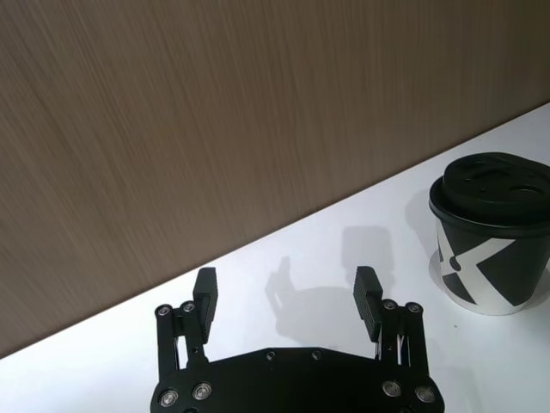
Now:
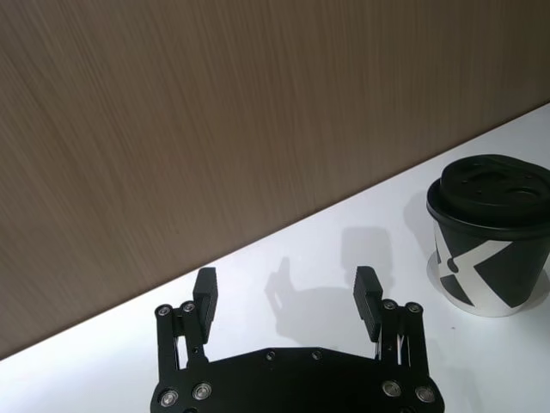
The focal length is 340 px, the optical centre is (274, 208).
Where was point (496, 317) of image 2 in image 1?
[498, 315]
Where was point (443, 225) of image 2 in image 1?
[445, 224]
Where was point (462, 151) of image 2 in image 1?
[464, 149]
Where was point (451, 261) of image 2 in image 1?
[454, 260]
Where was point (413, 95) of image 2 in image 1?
[415, 94]
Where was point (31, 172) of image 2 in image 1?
[32, 170]
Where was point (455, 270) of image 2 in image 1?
[458, 268]
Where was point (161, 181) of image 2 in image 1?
[162, 179]
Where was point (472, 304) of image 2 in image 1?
[474, 302]
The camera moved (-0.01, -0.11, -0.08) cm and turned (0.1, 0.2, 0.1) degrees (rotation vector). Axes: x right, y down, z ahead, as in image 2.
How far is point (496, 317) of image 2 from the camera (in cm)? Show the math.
In image 1: (498, 315)
Lens distortion: small
Corrected for the turn = (498, 315) rotated by (-0.1, -0.2, -0.1) degrees = (497, 315)
Parallax in y = 315 - 317 = -2 px, too small to triangulate
Depth ≈ 26.8 cm
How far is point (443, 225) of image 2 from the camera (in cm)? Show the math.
In image 1: (445, 224)
Lens distortion: small
Corrected for the turn = (445, 224) rotated by (-0.1, -0.2, -0.1) degrees = (444, 224)
Parallax in x = 444 - 443 = 1 px, too small to triangulate
Depth ≈ 24.6 cm
